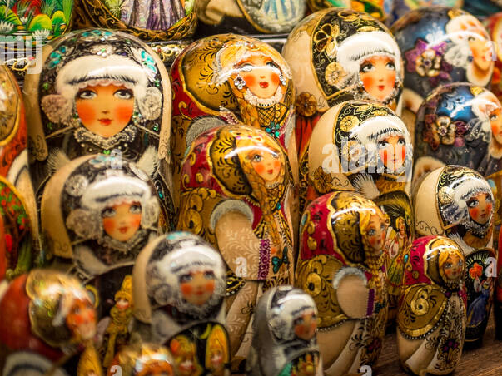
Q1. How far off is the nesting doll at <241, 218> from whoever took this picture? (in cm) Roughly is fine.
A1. 71 cm

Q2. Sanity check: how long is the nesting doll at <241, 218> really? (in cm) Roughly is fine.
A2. 11 cm

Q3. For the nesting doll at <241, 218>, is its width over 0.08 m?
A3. no

